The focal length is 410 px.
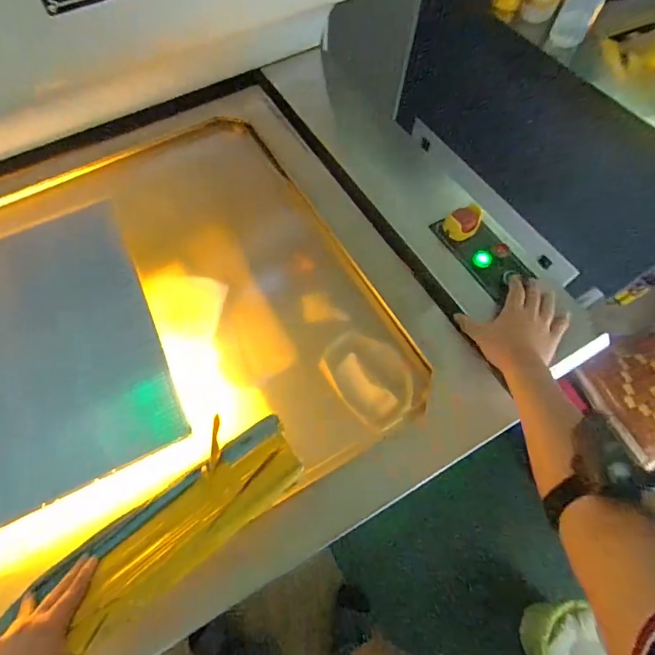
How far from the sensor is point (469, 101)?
4.127 ft

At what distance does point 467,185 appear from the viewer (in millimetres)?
1373

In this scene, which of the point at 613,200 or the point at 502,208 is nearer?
the point at 613,200

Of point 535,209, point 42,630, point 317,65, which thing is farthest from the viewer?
point 535,209

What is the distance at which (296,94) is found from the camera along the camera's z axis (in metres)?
1.031

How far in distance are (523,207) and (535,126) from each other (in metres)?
0.237

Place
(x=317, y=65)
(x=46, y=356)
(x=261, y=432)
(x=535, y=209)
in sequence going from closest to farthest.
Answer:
(x=261, y=432) < (x=46, y=356) < (x=317, y=65) < (x=535, y=209)

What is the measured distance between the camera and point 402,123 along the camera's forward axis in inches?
56.96

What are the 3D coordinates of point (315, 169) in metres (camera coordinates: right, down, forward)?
(-0.024, -0.305, 0.769)

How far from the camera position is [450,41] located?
1207mm

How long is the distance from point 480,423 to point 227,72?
37.07 inches

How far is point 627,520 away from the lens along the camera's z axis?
0.352 meters

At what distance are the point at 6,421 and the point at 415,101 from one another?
4.740ft

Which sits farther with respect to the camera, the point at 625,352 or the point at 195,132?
the point at 625,352

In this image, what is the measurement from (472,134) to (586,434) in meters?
1.174

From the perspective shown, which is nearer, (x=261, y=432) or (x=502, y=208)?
(x=261, y=432)

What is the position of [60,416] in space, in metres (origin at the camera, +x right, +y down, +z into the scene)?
(-0.473, 0.157, 0.698)

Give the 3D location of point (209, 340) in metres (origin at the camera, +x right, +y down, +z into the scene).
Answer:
(-0.279, 0.030, 0.942)

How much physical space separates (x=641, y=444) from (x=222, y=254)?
3.889 feet

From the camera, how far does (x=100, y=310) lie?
0.738 meters

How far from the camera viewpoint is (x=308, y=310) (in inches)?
39.36

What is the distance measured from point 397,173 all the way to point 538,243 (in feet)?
1.838

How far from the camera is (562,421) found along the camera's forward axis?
493 mm
